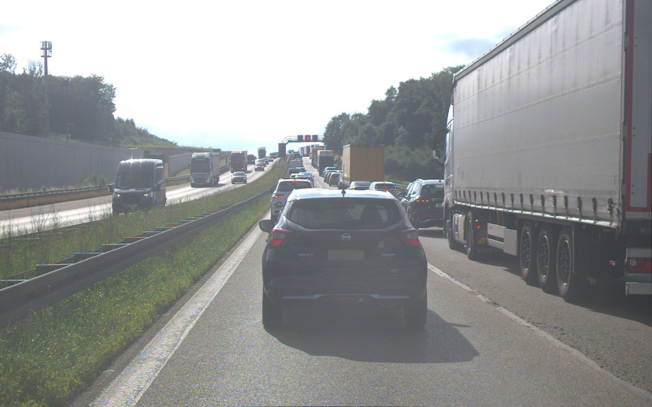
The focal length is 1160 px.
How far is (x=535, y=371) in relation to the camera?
31.4 feet

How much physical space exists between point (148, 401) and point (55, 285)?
2.12 meters

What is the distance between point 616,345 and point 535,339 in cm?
79

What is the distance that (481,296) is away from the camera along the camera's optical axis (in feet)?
52.1

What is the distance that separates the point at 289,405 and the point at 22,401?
179cm

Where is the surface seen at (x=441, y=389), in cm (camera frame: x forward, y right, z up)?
(865, 88, -141)

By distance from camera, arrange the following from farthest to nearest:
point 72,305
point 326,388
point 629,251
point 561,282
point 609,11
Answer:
point 561,282
point 629,251
point 609,11
point 72,305
point 326,388

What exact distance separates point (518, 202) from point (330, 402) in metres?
11.4

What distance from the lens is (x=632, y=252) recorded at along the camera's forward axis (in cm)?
1440

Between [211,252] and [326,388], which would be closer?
[326,388]

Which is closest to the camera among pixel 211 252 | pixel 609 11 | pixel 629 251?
pixel 609 11

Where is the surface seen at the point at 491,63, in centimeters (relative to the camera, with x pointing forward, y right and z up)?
(2183, 315, 254)

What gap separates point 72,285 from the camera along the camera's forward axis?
11.1m

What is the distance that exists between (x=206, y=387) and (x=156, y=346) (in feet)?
7.44

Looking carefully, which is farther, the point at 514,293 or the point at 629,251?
the point at 514,293

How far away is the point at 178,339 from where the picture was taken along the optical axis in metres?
11.4

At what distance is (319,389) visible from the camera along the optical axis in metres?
8.71

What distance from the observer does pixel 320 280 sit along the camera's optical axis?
11.6m

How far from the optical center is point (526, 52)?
60.7ft

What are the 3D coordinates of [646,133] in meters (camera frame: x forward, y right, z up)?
(12.03, 3.33, 0.68)

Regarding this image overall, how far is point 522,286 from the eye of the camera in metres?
17.5

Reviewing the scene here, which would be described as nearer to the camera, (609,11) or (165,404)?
(165,404)

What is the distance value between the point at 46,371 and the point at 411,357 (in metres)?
3.48
